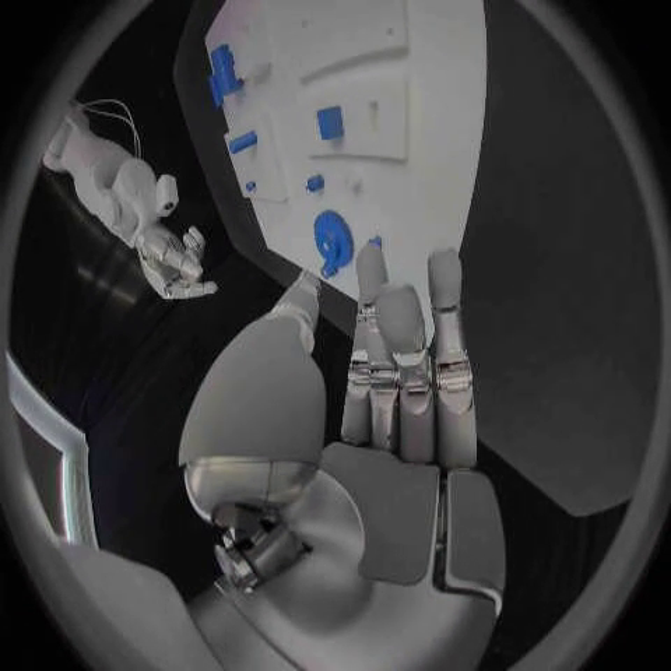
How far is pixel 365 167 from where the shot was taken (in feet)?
0.481

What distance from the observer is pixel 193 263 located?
9.24 inches

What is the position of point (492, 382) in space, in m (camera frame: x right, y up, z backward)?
(0.179, -0.042, -0.178)

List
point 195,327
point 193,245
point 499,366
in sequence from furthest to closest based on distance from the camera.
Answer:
point 195,327 → point 193,245 → point 499,366

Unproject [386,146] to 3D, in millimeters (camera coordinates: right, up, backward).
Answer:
(38, 122, -121)

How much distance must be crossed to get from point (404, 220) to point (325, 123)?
9.6cm

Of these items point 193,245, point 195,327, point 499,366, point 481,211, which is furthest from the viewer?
point 195,327

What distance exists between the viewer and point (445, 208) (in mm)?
129

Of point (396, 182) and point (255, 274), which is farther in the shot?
point (255, 274)

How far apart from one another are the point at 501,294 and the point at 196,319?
1252 mm

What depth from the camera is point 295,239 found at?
281 millimetres

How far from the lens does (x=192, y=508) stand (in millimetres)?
477

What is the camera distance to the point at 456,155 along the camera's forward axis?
0.326 ft

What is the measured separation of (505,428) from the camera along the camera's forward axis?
0.195 metres

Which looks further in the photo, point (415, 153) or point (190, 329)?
point (190, 329)

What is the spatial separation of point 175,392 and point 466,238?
1127 mm

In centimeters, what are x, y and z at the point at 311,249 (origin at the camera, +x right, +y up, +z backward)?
(-4.1, 10.3, -27.1)

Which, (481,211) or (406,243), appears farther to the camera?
(406,243)

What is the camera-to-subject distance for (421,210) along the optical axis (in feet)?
0.462

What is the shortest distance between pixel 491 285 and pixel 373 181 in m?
0.129

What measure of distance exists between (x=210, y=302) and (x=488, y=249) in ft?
4.020

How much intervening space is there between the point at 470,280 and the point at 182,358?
1.166m

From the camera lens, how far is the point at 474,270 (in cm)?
14.3
